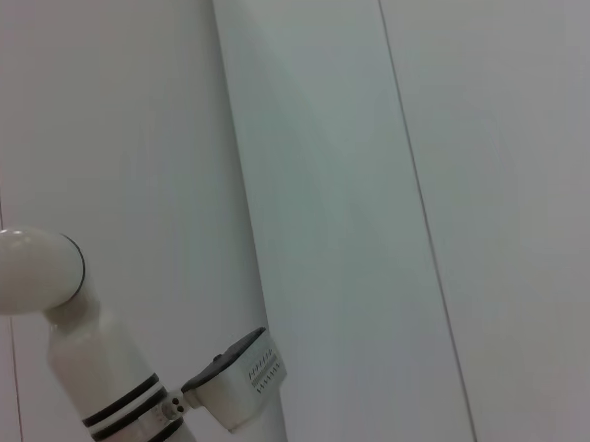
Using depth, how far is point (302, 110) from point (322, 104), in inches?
Roughly 1.7 inches in a straight line.

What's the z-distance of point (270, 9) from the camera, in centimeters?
Around 83.8 centimeters.

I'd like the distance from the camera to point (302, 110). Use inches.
It's roughly 31.8 inches from the lens.

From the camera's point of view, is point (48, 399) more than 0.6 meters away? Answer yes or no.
Yes.

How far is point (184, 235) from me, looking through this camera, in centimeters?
93.2 centimeters or so.

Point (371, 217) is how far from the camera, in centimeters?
71.8 centimeters from the camera.

